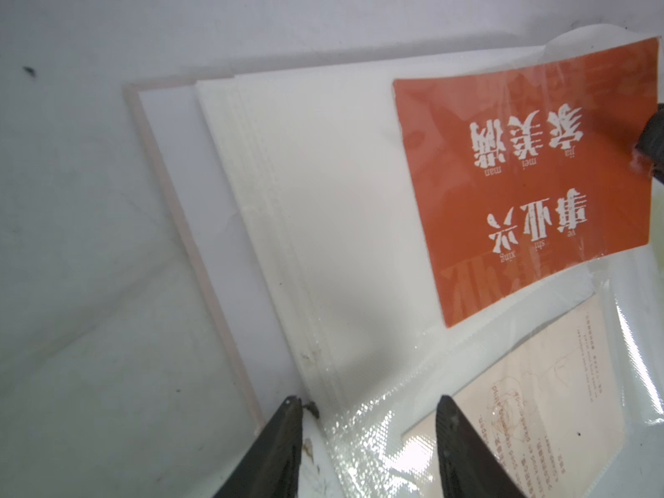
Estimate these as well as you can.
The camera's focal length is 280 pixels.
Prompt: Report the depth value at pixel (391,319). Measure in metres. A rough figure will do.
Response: I'd say 0.11 metres.

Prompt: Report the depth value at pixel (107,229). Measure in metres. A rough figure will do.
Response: I'd say 0.08 metres.

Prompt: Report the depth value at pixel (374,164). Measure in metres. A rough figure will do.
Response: I'd say 0.11 metres.

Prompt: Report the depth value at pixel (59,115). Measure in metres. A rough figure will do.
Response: I'd say 0.08 metres.

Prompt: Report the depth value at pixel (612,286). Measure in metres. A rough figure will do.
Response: I'd say 0.16 metres.

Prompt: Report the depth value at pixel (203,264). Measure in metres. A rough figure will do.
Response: I'd say 0.09 metres.

